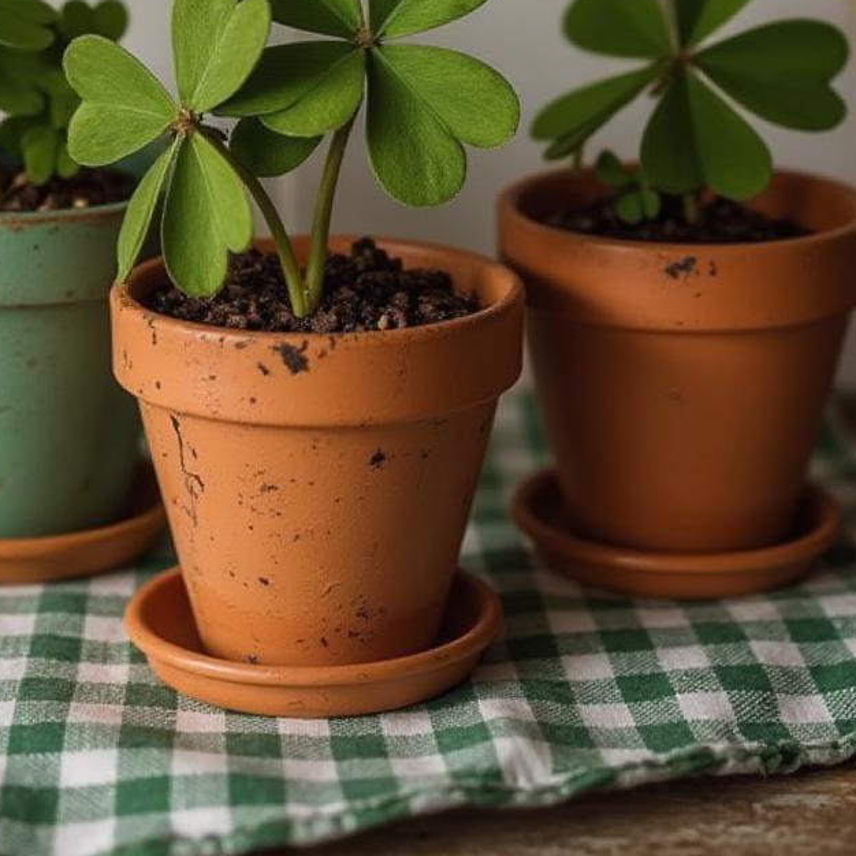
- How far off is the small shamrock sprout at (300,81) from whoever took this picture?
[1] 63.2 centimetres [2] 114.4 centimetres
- [1] 63.2 centimetres
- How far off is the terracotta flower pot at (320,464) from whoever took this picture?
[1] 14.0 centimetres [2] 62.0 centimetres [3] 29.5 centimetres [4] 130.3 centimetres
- [2] 62.0 centimetres
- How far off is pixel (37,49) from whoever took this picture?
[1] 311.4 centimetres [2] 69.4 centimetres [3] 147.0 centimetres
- [2] 69.4 centimetres
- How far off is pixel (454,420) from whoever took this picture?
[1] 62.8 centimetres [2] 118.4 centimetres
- [1] 62.8 centimetres
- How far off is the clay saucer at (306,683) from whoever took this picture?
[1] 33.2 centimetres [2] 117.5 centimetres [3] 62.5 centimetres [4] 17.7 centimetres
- [3] 62.5 centimetres
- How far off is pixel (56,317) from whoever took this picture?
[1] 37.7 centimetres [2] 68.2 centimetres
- [2] 68.2 centimetres
